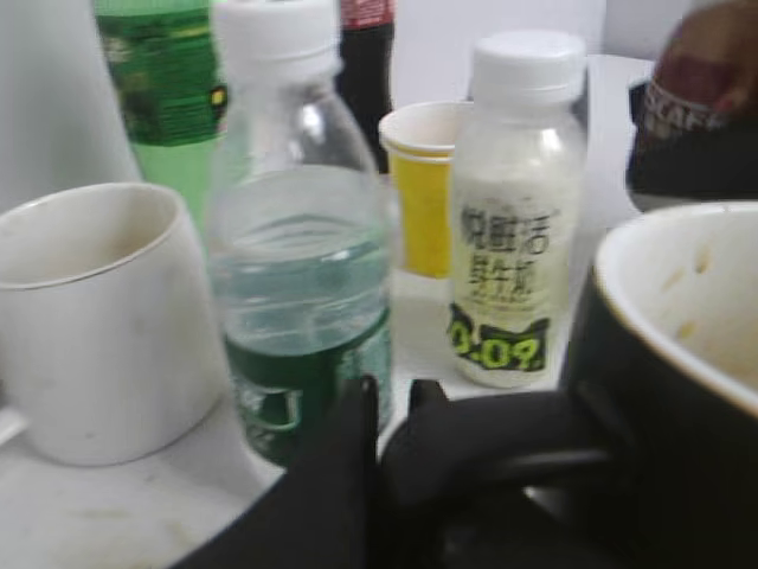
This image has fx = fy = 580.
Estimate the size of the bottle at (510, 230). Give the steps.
Physical size ≈ 14.6 cm
Edges: (493, 385), (533, 30)
Size in pixels = √((533 − 493)² + (385 − 30)²) = 357 px
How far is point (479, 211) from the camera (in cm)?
22.0
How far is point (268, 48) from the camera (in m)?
0.14
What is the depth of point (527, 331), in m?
0.24
